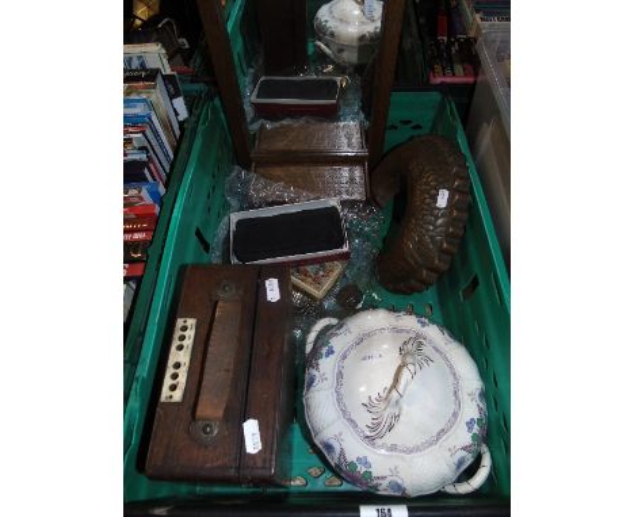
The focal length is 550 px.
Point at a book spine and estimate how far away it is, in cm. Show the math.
Position in the image: (168, 104)
Edges: (159, 73), (178, 138)
Apparent size = sqrt((178 - 159)^2 + (138 - 73)^2) = 68 px
Actual size ≈ 11.2 cm
Distance from the camera = focal length * actual size / apparent size = 550 * 11.2 / 68 = 90.6 cm
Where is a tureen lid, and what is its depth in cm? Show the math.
Position in the image: (394, 402)
Edges: (320, 322), (470, 490)
Apparent size = sqrt((470 - 320)^2 + (490 - 322)^2) = 225 px
Actual size ≈ 28.1 cm
Distance from the camera = focal length * actual size / apparent size = 550 * 28.1 / 225 = 68.7 cm
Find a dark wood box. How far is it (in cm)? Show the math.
Position in the image: (226, 376)
Edges: (210, 479), (245, 265)
Apparent size = sqrt((245 - 210)^2 + (479 - 265)^2) = 217 px
Actual size ≈ 25.2 cm
Distance from the camera = focal length * actual size / apparent size = 550 * 25.2 / 217 = 63.9 cm
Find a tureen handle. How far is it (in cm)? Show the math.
Position in the image: (476, 477)
Edges: (457, 493), (489, 452)
Apparent size = sqrt((489 - 457)^2 + (493 - 452)^2) = 52 px
Actual size ≈ 6.7 cm
Distance from the camera = focal length * actual size / apparent size = 550 * 6.7 / 52 = 70.9 cm
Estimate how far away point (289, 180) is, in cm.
108.7
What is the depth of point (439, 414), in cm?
68.1
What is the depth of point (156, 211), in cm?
86.3
